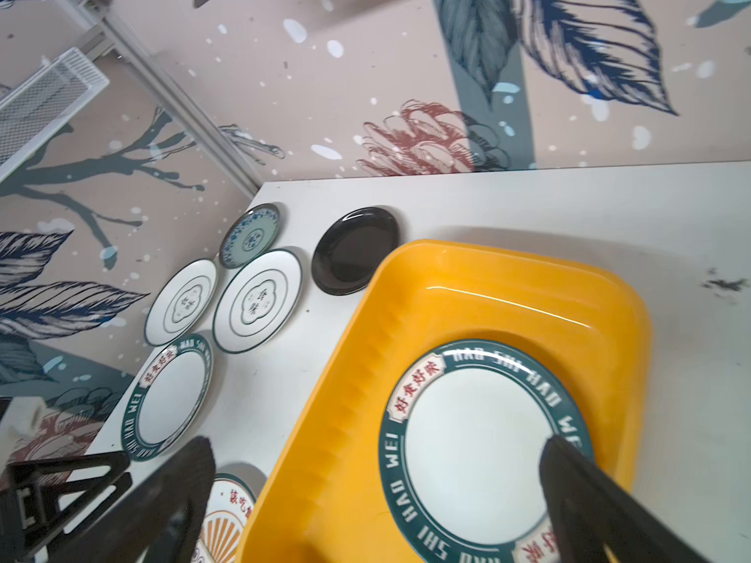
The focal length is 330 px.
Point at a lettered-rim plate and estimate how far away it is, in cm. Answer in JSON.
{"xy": [433, 541], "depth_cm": 26.9}
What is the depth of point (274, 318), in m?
0.53
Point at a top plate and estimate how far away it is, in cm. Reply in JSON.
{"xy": [248, 239], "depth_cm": 68.1}
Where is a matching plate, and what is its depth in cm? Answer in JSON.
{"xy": [479, 405], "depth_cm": 30.6}
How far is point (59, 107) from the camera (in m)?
0.49
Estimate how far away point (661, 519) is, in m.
0.23
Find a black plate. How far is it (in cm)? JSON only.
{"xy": [360, 239], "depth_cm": 52.6}
